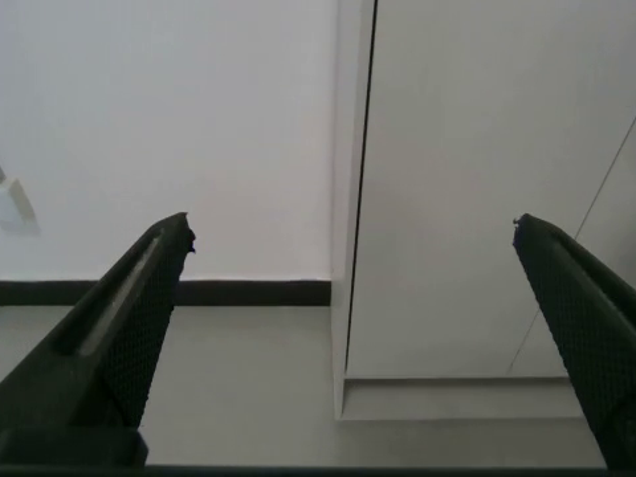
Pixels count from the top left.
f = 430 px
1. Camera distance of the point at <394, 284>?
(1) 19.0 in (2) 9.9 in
(1)
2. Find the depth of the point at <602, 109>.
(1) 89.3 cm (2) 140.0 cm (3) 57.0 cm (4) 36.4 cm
(4)
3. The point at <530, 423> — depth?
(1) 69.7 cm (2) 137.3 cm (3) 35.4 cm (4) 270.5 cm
(1)
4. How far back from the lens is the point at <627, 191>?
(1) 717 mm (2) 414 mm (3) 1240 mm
(2)
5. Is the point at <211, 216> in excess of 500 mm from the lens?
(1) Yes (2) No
(1)
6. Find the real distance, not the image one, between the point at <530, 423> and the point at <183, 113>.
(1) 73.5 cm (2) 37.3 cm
(1)
